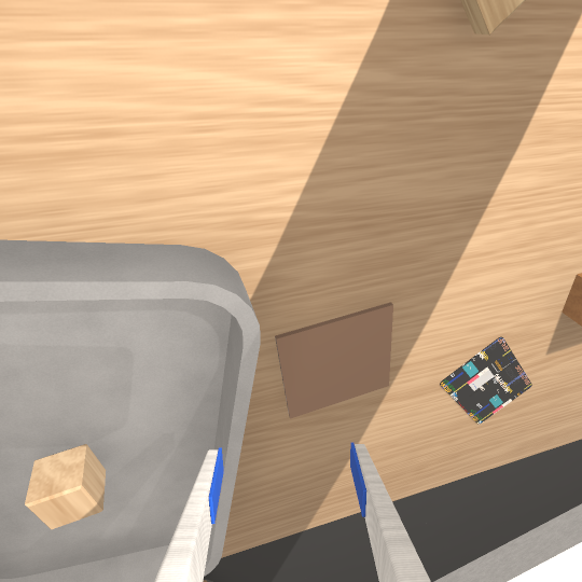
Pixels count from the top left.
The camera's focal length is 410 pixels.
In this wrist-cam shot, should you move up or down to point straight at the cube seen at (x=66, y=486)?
Down from the camera's view.
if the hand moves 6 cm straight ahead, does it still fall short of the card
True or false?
true
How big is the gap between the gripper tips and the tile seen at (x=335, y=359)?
Estimated at 9 cm.
